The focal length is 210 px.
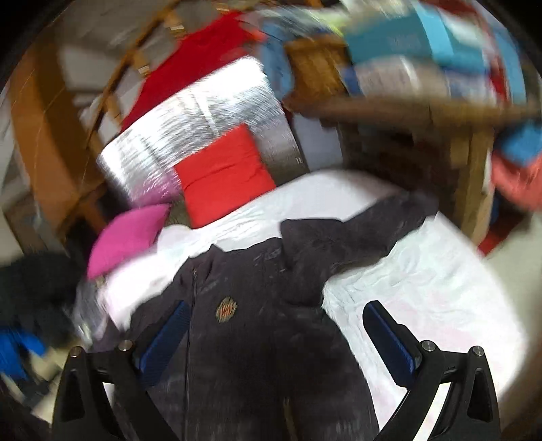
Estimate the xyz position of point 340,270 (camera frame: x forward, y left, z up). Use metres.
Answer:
(0.362, -0.120, -0.056)

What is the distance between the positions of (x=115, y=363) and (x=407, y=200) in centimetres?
48.2

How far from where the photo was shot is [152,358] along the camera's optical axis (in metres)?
0.07

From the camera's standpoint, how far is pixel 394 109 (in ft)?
0.89

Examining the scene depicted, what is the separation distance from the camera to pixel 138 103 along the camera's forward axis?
2.283 ft

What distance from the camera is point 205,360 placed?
29.6 cm

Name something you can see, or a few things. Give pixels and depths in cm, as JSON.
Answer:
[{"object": "chest badge", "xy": [226, 307], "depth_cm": 38.2}]

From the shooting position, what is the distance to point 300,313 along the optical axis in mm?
295

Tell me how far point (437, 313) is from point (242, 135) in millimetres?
944

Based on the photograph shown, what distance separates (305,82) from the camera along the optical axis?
1.627 ft

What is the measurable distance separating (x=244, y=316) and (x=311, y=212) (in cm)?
32.6

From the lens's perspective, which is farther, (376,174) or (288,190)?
(376,174)

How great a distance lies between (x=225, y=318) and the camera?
36.1 cm

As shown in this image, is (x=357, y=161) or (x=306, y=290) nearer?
(x=306, y=290)

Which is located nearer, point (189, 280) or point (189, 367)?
point (189, 367)

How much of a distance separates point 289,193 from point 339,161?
0.56 meters

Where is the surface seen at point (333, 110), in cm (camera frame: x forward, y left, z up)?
(50.3, -17.1, 37.2)

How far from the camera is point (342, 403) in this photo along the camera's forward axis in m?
0.17
